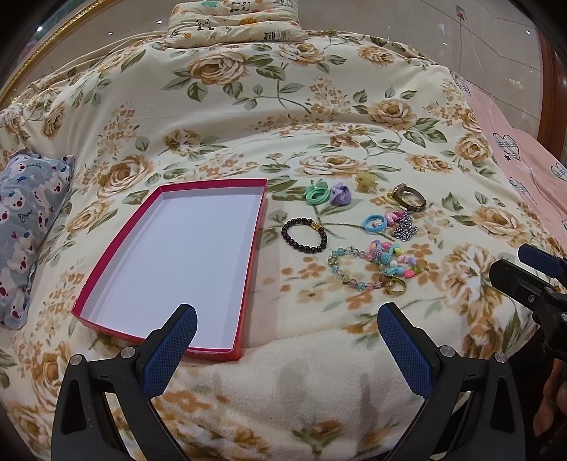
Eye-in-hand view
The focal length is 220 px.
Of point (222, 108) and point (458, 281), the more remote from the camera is point (222, 108).
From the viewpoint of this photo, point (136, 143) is 48.1 cm away.
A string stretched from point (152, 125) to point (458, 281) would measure 72.9 cm.
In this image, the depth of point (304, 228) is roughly 30.8 cm.
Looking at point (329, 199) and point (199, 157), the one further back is point (199, 157).
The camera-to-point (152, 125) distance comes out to 48.4 cm.
